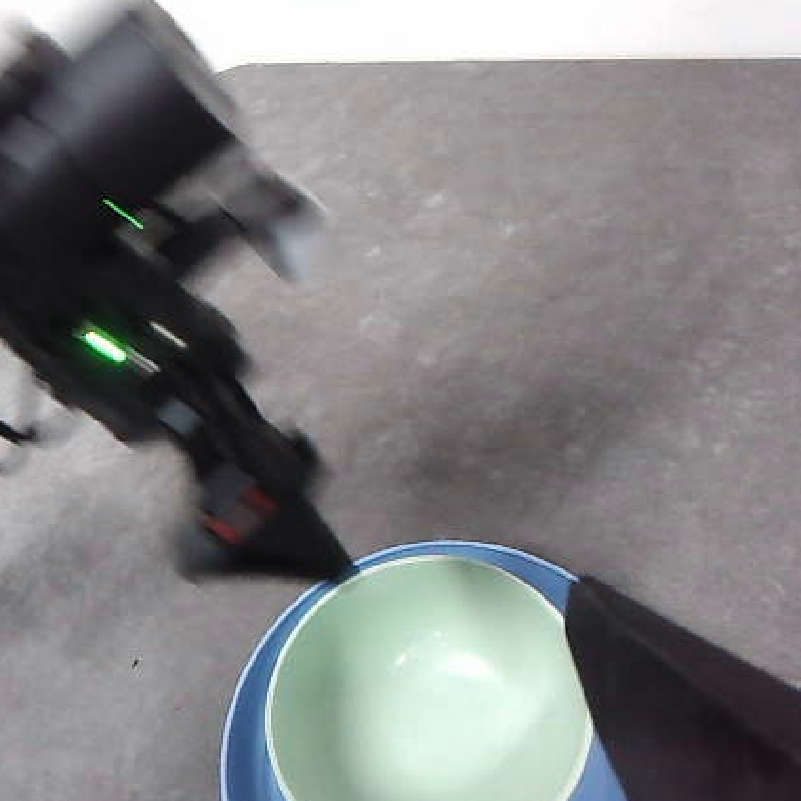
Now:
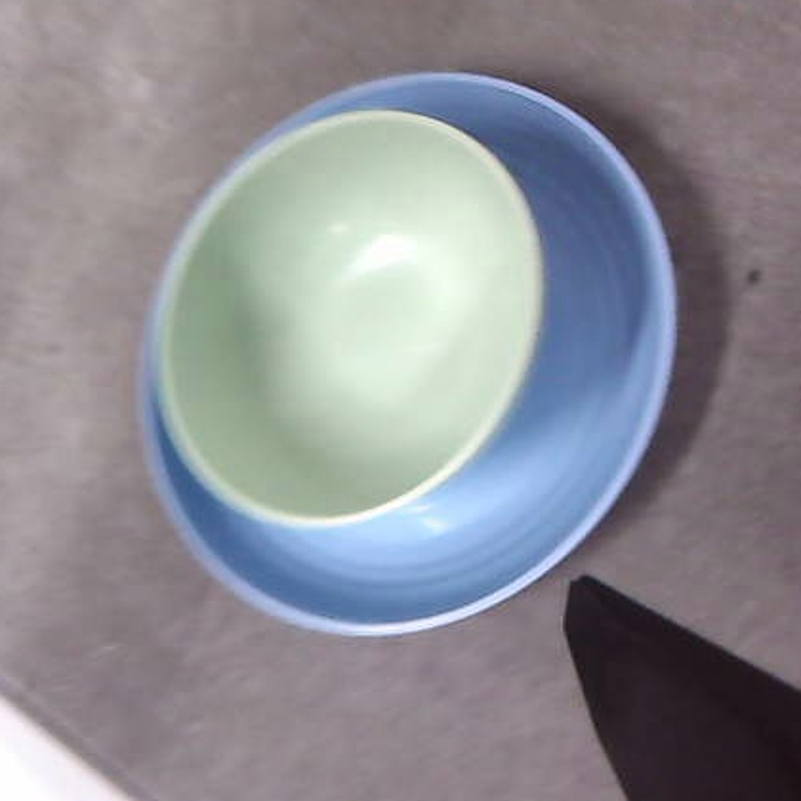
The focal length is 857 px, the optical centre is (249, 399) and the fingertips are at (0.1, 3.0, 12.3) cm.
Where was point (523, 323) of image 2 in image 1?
[569, 759]
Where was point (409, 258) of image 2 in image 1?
[476, 675]
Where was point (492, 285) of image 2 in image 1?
[547, 714]
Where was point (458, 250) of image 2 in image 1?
[520, 680]
